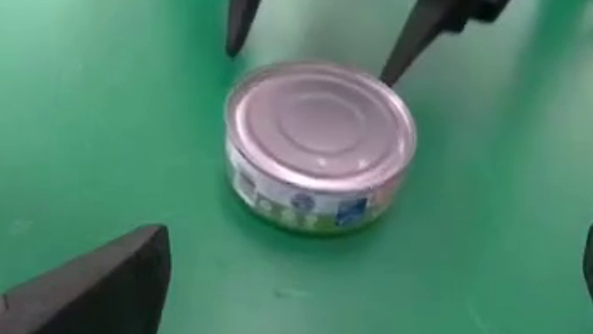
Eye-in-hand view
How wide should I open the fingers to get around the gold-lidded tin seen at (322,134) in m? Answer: about 0.083 metres
